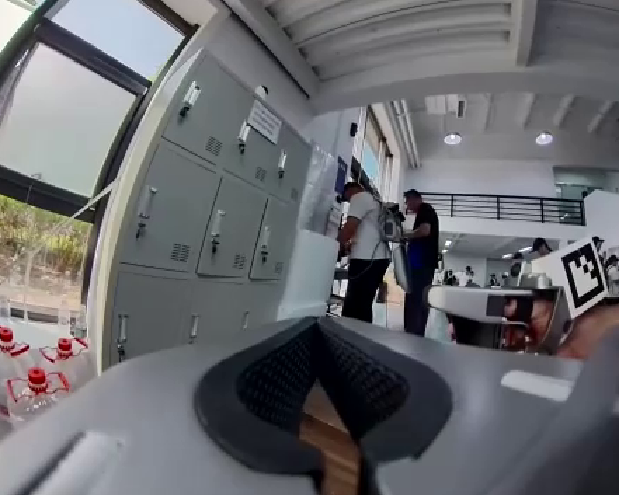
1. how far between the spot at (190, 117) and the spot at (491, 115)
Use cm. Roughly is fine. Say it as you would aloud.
six hundred seventy-three centimetres
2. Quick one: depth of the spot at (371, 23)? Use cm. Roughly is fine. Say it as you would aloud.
one hundred nine centimetres
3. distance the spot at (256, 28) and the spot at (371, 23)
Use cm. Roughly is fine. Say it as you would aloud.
ninety-four centimetres
